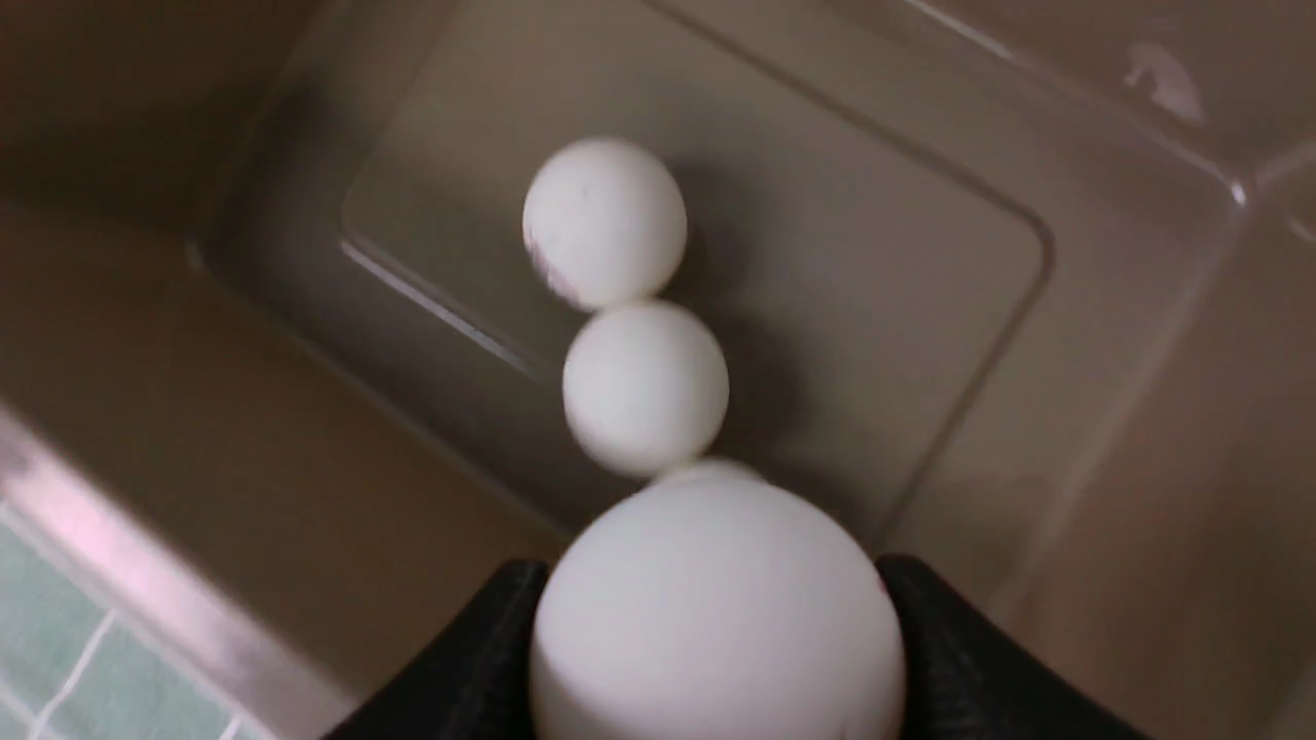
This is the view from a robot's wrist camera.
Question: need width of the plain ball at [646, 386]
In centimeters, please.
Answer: Something like 3.8 centimeters.

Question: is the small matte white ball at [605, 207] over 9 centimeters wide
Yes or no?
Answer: No

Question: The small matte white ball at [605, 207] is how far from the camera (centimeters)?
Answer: Its depth is about 21.3 centimeters.

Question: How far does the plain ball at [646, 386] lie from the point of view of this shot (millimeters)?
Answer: About 205 millimeters from the camera.

